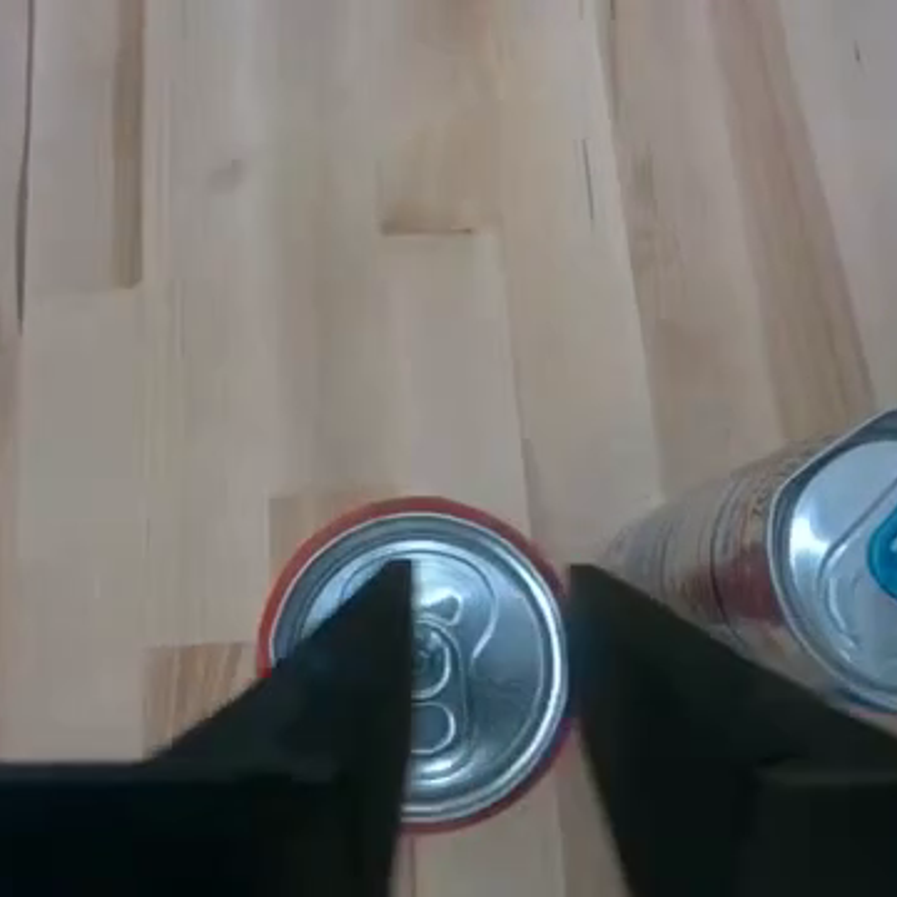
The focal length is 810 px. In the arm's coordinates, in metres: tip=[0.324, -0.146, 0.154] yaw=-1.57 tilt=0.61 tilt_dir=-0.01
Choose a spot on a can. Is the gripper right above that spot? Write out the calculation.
Can: pixel (868, 559)
Where the gripper would land: (474, 615)
Gap right in the picture ~ 0.066 m
Gap up in the picture ~ 0.008 m
Picture right, in the arm's axes = (cos(yaw), sin(yaw)) = (cos(-1.57), sin(-1.57)) = (0.001, -1.000)
Picture up, in the arm's axes = (-sin(yaw), cos(yaw)) = (1.000, 0.001)
Move = gap right * picture right + gap up * picture up = 0.066 * (0.001, -1.000) + 0.008 * (1.000, 0.001) = (0.008, -0.066) m
Goal = tip + move = (0.324, -0.146) + (0.008, -0.066) = (0.332, -0.212) m
Length of the move = sqrt(0.008**2 + (-0.066)**2) = 0.066 m
Lined up (within 0.02 m)? 0.066 >= 0.02, so no
